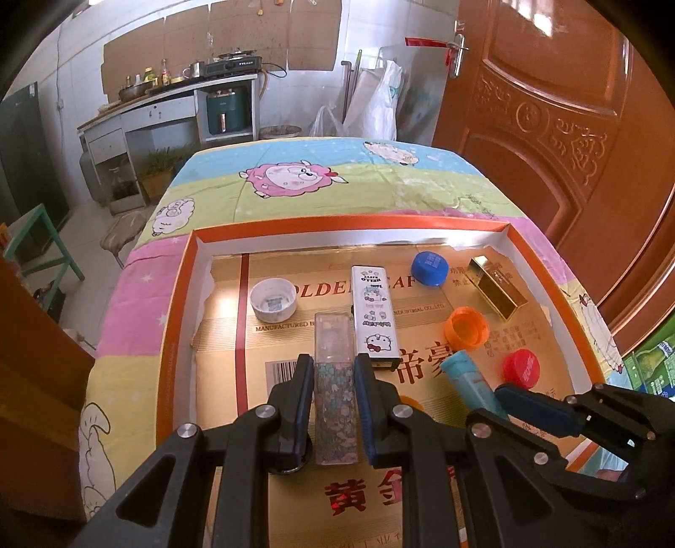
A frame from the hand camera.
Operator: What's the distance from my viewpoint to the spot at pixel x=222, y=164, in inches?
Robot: 12.8 inches, roughly.
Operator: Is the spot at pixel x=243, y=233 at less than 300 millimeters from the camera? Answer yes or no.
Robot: Yes
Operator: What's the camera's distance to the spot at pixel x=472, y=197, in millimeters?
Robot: 318 millimeters.
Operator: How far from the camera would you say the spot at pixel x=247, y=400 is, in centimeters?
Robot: The camera is 12.7 centimeters from the spot at pixel x=247, y=400.
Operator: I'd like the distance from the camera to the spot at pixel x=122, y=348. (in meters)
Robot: Depth: 0.135 meters.
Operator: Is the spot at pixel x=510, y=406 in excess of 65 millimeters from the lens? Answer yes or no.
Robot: Yes
